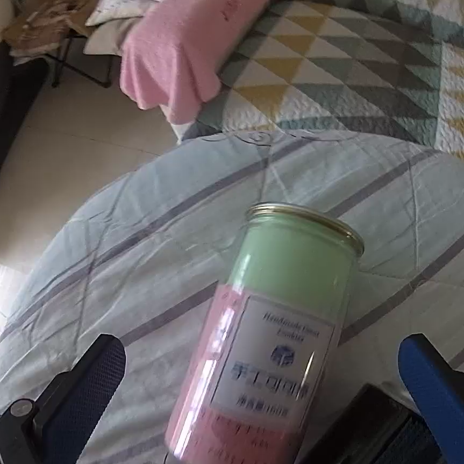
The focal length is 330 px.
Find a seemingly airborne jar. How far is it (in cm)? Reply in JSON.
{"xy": [267, 345], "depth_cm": 13.1}
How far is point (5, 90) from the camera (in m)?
1.10
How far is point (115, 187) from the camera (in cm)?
24.0
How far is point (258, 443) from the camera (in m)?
0.12
